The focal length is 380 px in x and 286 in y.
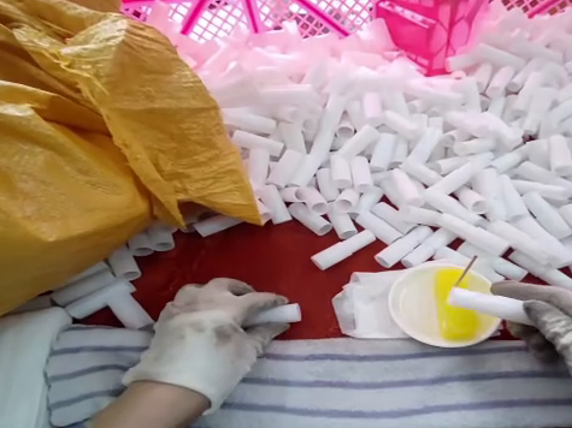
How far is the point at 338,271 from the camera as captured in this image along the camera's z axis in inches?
15.02

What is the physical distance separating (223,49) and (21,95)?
37.6 centimetres

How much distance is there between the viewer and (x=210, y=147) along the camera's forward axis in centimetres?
33.6

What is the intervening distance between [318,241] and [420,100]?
267 mm

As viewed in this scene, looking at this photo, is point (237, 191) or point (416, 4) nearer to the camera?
point (237, 191)

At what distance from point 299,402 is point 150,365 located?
121mm

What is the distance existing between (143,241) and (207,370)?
21.9cm

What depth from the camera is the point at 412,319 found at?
1.028 ft

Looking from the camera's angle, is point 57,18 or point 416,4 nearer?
point 57,18

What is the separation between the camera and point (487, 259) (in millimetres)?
328

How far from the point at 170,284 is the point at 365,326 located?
207 mm

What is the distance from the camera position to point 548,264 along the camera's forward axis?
0.32 metres

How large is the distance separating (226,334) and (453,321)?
0.598ft

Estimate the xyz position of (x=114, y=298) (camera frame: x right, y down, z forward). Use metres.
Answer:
(-0.159, 0.110, 0.392)

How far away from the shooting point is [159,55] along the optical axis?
0.961 feet

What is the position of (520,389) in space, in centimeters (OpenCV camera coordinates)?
(18.3, 18.5, 25.5)

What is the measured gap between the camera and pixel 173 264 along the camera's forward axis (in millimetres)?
423

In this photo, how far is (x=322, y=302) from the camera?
358 millimetres

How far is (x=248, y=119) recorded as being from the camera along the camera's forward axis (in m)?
0.47

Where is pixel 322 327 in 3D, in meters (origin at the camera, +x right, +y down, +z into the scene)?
(0.035, 0.142, 0.343)
